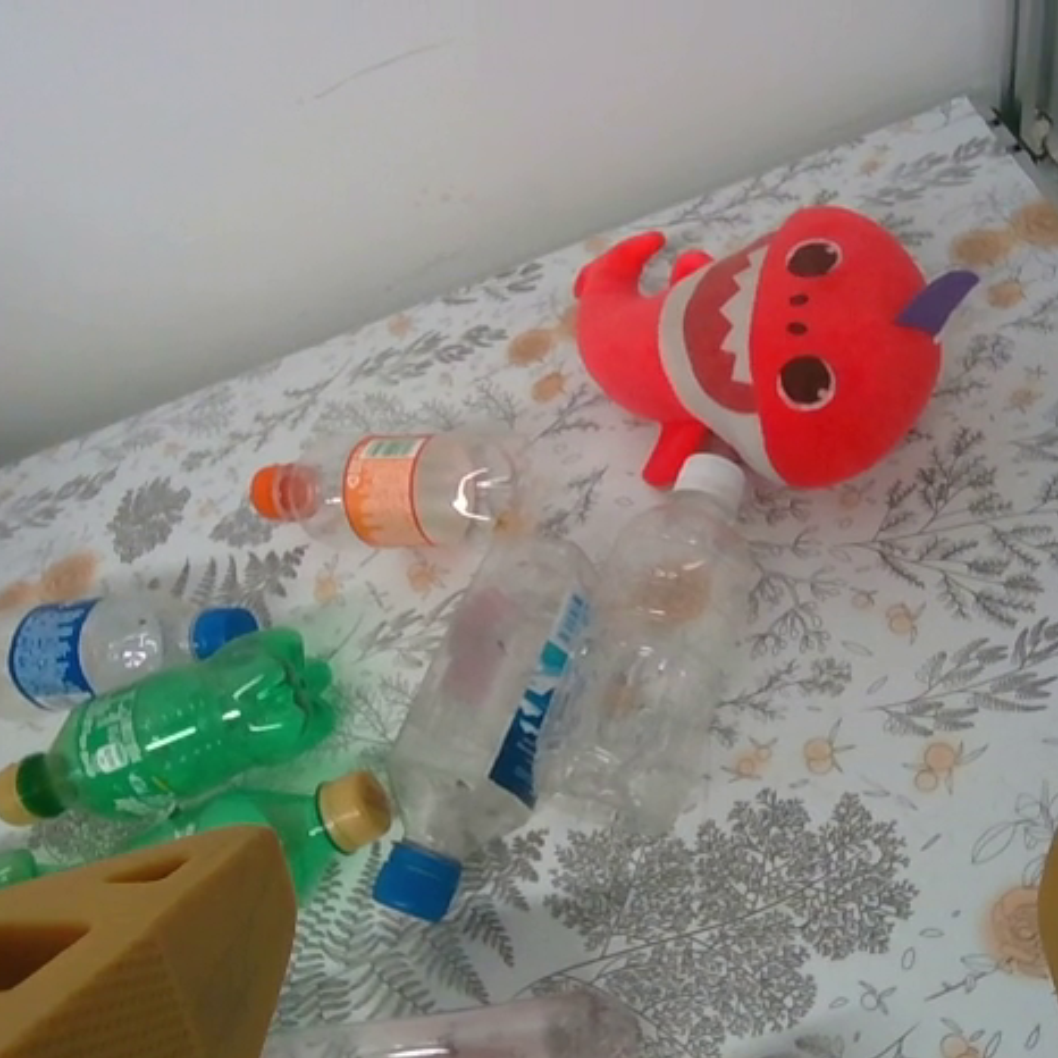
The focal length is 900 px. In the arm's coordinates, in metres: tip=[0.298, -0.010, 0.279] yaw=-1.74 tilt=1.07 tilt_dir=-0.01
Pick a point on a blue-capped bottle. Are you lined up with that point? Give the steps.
Blue-capped bottle: at (464, 750)
Going straight down, the gripper lands at: (880, 1053)
Offset right in the picture ≈ -0.142 m
Offset up in the picture ≈ 0.103 m
Picture right, in the arm's axes = (cos(yaw), sin(yaw)) = (cos(-1.74), sin(-1.74)) = (-0.168, -0.986)
Picture up, in the arm's axes = (-sin(yaw), cos(yaw)) = (0.986, -0.168)
Move = offset right * picture right + offset up * picture up = -0.142 * (-0.168, -0.986) + 0.103 * (0.986, -0.168) = (0.125, 0.123) m
Target = tip + move = (0.298, -0.010) + (0.125, 0.123) = (0.423, 0.113) m
Length of the move = sqrt(0.125^2 + 0.123^2) = 0.175 m
Lined up (within 0.02 m)? 0.175 >= 0.02, so no
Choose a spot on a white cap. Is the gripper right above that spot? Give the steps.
White cap: at (711, 475)
Going straight down, the gripper lands at: (880, 1053)
Offset right in the picture ≈ -0.041 m
Offset up in the picture ≈ 0.223 m
Picture right, in the arm's axes = (cos(yaw), sin(yaw)) = (cos(-1.74), sin(-1.74)) = (-0.168, -0.986)
Picture up, in the arm's axes = (-sin(yaw), cos(yaw)) = (0.986, -0.168)
Move = offset right * picture right + offset up * picture up = -0.041 * (-0.168, -0.986) + 0.223 * (0.986, -0.168) = (0.227, 0.003) m
Target = tip + move = (0.298, -0.010) + (0.227, 0.003) = (0.525, -0.007) m
Length of the move = sqrt(0.227^2 + 0.003^2) = 0.227 m
Lined up (within 0.02 m)? 0.227 >= 0.02, so no
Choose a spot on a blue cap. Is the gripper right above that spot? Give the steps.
Blue cap: at (418, 879)
Going straight down, the gripper lands at: (880, 1053)
Offset right in the picture ≈ -0.162 m
Offset up in the picture ≈ 0.059 m
Picture right, in the arm's axes = (cos(yaw), sin(yaw)) = (cos(-1.74), sin(-1.74)) = (-0.168, -0.986)
Picture up, in the arm's axes = (-sin(yaw), cos(yaw)) = (0.986, -0.168)
Move = offset right * picture right + offset up * picture up = -0.162 * (-0.168, -0.986) + 0.059 * (0.986, -0.168) = (0.085, 0.150) m
Target = tip + move = (0.298, -0.010) + (0.085, 0.150) = (0.383, 0.140) m
Length of the move = sqrt(0.085^2 + 0.150^2) = 0.172 m
Lined up (within 0.02 m)? 0.172 >= 0.02, so no
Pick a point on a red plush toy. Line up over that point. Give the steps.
Red plush toy: at (791, 350)
Going straight down, the gripper lands at: (880, 1053)
Offset right in the picture ≈ 0.004 m
Offset up in the picture ≈ 0.249 m
Picture right, in the arm's axes = (cos(yaw), sin(yaw)) = (cos(-1.74), sin(-1.74)) = (-0.168, -0.986)
Picture up, in the arm's axes = (-sin(yaw), cos(yaw)) = (0.986, -0.168)
Move = offset right * picture right + offset up * picture up = 0.004 * (-0.168, -0.986) + 0.249 * (0.986, -0.168) = (0.245, -0.046) m
Target = tip + move = (0.298, -0.010) + (0.245, -0.046) = (0.543, -0.056) m
Length of the move = sqrt(0.245^2 + (-0.046)^2) = 0.249 m
Lined up to begin with (within 0.02 m)? 0.249 >= 0.02, so no
